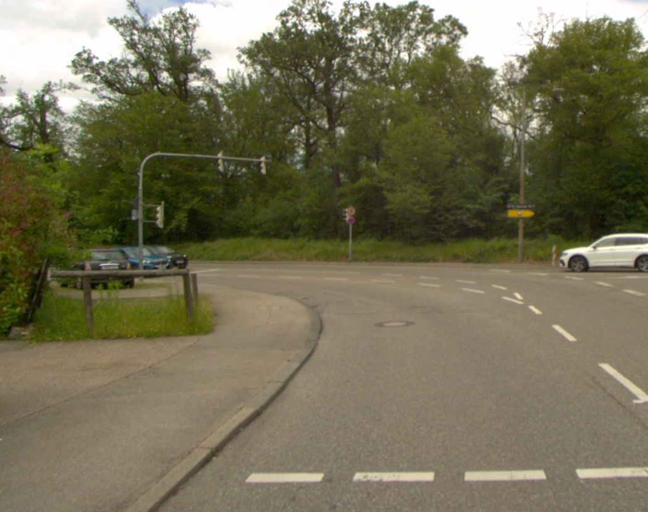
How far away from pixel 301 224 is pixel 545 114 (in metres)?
22.4

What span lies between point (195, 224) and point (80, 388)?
167 ft

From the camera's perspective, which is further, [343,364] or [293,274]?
[293,274]

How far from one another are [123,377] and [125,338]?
2257 mm

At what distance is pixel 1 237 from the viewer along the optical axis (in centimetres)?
875

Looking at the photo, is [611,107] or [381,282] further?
[611,107]

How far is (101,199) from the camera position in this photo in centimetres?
4841

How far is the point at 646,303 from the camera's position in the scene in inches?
496

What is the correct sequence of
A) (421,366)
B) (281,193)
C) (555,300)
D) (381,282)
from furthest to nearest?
(281,193) > (381,282) > (555,300) > (421,366)

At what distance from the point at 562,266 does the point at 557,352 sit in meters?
20.5

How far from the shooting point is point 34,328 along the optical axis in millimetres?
9814

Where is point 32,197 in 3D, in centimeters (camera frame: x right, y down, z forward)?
(-407, -87, 937)

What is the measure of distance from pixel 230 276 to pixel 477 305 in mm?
18328

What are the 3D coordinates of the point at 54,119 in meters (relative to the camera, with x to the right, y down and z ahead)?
(-22.44, -11.92, 55.34)

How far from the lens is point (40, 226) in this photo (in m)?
9.52

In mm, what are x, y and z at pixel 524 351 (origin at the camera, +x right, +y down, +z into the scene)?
(2918, 1378, 7759)

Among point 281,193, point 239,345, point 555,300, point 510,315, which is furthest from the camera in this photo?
point 281,193

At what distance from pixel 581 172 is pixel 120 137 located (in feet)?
127

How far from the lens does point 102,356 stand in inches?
336

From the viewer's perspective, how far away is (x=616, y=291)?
50.7 feet

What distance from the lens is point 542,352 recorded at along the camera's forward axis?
7649 mm

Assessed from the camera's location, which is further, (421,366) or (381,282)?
(381,282)

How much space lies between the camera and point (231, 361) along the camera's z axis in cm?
804
